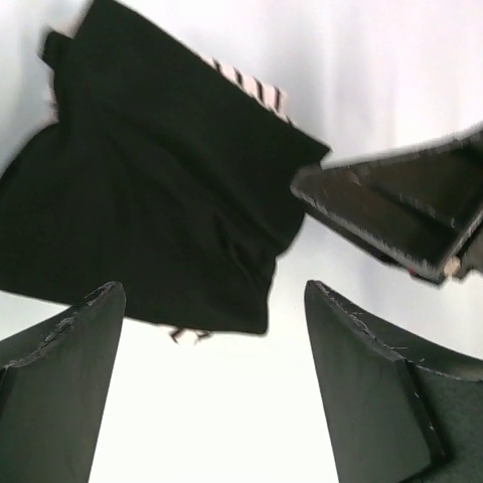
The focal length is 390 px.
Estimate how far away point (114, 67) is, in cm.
26.2
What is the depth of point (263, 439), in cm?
33.1
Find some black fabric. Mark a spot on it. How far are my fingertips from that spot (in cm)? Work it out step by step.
Where the fingertips would meet: at (208, 288), depth ≈ 14.9 cm
Black fabric: at (155, 190), depth ≈ 27.9 cm
Ahead = object depth - fingertip depth = 27.9 - 14.9 = 13.0 cm
Right of the fingertips ≈ -3.9 cm
Down from the fingertips ≈ -5.3 cm
Distance = sqrt(ahead^2 + right^2 + down^2) = sqrt(13.0^2 + (-3.9)^2 + (-5.3)^2) = 14.6 cm
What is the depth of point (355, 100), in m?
0.380
